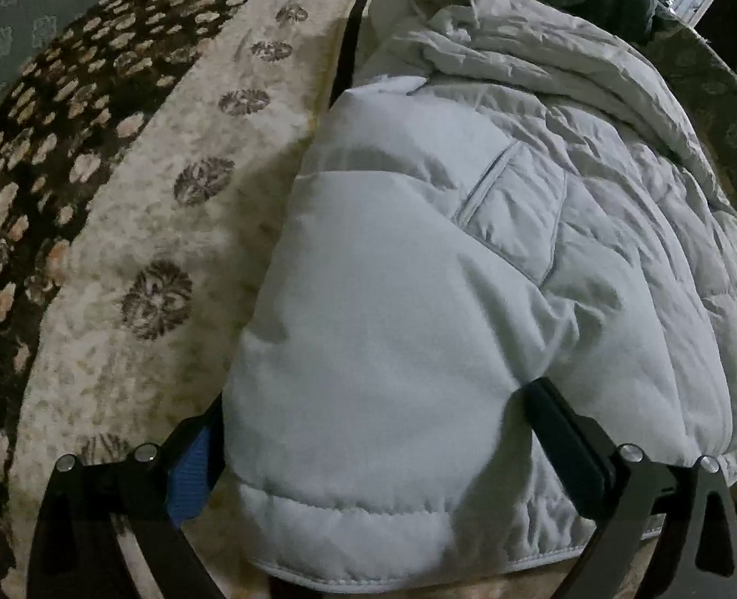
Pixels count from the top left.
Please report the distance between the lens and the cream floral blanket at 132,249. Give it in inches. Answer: approximately 6.4 inches
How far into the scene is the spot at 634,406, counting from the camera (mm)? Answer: approximately 92 millimetres
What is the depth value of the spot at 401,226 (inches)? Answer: approximately 4.4 inches
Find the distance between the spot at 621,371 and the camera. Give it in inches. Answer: approximately 3.9 inches
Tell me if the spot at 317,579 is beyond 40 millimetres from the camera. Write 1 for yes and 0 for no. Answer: 1
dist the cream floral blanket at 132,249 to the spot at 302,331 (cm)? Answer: approximately 14.8 centimetres
